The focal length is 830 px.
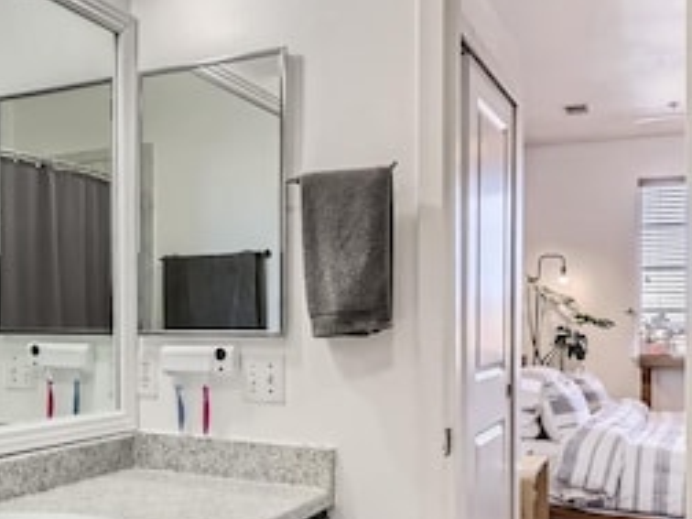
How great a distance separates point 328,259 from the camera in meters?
1.87

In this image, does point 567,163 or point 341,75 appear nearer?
point 341,75

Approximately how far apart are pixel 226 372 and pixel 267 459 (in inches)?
9.5

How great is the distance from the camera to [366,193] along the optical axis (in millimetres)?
1864

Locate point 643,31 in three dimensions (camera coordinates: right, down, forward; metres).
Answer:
(1.38, -1.07, 4.39)

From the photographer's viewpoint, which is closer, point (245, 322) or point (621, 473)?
point (245, 322)

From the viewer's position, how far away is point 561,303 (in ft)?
23.5

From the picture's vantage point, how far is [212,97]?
6.92ft

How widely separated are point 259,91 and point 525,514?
7.84 ft

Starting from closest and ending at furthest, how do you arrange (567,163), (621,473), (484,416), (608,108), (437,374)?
1. (437,374)
2. (484,416)
3. (621,473)
4. (608,108)
5. (567,163)

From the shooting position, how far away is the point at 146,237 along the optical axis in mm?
2175

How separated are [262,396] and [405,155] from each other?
25.8 inches

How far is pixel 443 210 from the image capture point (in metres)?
1.89

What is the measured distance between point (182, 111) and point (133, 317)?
21.7 inches

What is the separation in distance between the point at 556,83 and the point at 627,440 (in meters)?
2.14

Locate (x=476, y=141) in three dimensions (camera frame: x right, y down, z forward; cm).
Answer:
(40, -38, 287)

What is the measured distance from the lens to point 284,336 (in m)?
1.99

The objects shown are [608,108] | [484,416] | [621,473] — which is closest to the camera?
[484,416]

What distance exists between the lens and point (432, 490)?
185 cm

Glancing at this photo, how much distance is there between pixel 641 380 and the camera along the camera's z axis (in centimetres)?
686

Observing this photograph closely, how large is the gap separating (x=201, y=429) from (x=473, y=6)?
1.86 m

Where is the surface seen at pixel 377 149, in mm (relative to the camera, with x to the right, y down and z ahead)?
(58, -244, 1948)

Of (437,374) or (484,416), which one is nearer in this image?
(437,374)
